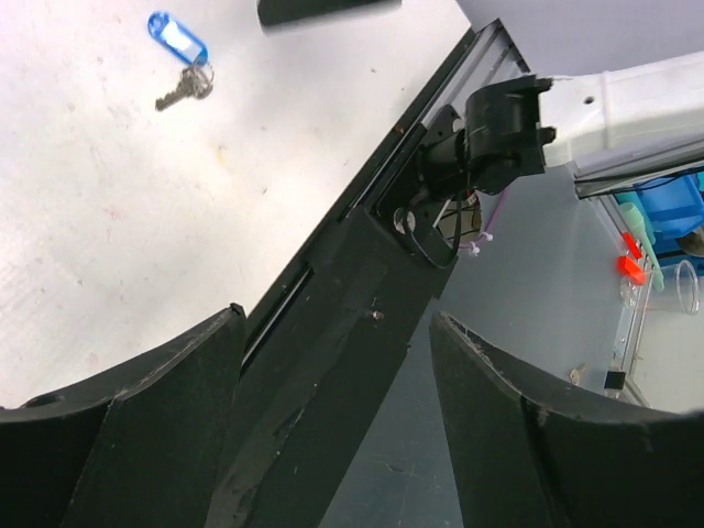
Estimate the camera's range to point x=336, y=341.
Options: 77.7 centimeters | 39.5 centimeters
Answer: 39.5 centimeters
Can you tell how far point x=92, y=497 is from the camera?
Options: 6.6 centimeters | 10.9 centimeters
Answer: 6.6 centimeters
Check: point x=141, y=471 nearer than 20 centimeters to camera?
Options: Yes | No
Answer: Yes
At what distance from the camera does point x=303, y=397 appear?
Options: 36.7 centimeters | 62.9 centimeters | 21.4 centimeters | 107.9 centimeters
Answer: 36.7 centimeters
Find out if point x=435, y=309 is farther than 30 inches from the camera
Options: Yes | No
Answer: No
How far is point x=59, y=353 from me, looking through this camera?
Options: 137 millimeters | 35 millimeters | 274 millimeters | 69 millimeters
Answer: 274 millimeters
